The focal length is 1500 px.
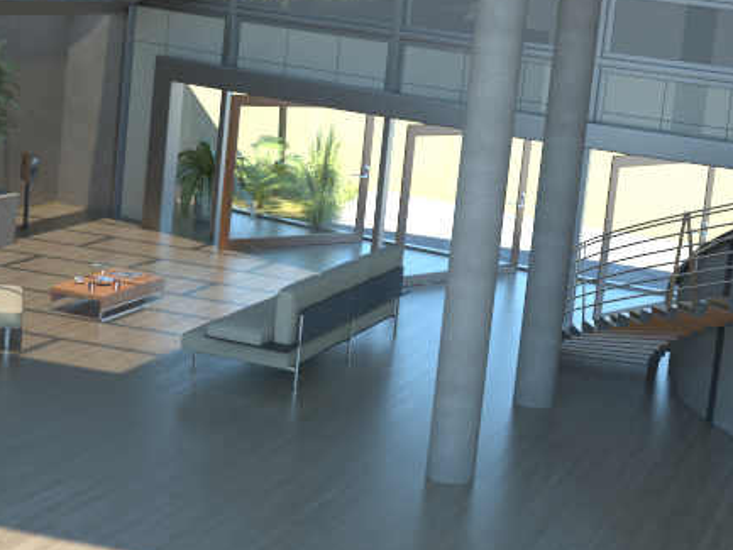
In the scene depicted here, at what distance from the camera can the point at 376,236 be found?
18524 millimetres

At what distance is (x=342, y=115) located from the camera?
784 inches

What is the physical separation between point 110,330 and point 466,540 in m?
5.67

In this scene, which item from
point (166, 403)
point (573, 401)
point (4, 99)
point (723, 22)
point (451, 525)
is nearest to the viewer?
point (451, 525)

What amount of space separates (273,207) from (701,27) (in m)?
6.11

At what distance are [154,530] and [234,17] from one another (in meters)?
10.1

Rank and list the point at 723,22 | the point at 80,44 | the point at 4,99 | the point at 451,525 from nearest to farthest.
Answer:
1. the point at 451,525
2. the point at 723,22
3. the point at 4,99
4. the point at 80,44

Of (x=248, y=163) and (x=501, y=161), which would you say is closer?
(x=501, y=161)

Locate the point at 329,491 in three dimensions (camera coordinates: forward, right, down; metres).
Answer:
(11.29, -0.26, 1.59)

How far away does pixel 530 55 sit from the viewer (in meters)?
17.3

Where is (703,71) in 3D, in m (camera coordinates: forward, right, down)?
(16.56, 3.79, -2.28)

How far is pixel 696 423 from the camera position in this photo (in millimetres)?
13704

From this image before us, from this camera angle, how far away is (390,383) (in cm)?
1414

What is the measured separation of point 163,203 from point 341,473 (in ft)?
29.3

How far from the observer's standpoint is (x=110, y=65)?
2048 centimetres

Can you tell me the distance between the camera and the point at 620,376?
15055 millimetres

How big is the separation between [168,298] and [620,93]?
556cm

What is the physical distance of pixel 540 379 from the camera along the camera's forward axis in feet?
45.0

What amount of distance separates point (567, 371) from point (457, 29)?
478 cm

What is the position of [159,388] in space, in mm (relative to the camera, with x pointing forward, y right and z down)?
(13403, -1775, 973)

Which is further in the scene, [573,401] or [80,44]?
[80,44]

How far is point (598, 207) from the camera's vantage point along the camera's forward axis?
25542mm
